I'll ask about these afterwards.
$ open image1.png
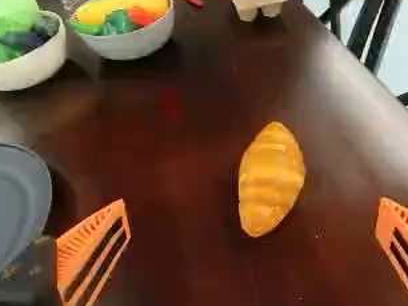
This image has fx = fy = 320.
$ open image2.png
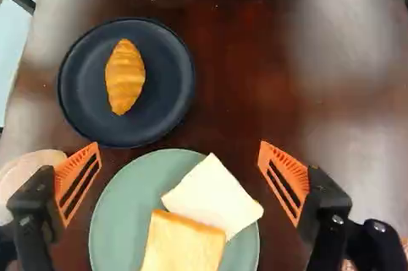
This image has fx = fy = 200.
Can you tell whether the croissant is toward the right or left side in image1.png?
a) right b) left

a) right

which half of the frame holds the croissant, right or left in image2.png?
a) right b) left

b) left

